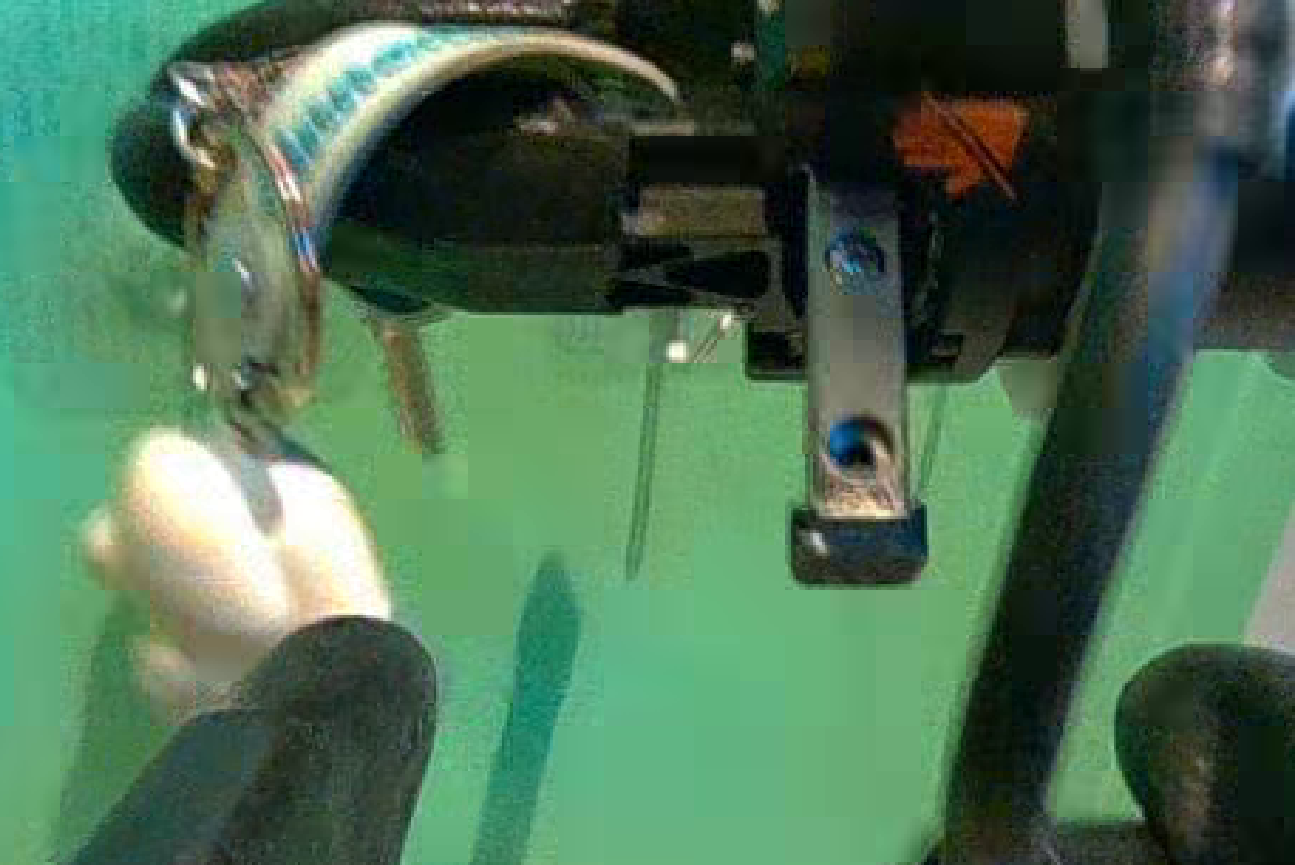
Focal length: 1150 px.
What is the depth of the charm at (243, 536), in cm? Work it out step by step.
True size ≈ 2.8 cm
Opposite edges: (129, 594), (344, 486)
Apparent size = √((344 - 129)² + (594 - 486)²) = 241 px
Depth = focal length × true size / apparent size = 1150 × 2.8 / 241 = 13.4 cm
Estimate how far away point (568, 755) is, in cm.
28.3
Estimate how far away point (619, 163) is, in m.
0.12
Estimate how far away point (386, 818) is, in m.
0.09
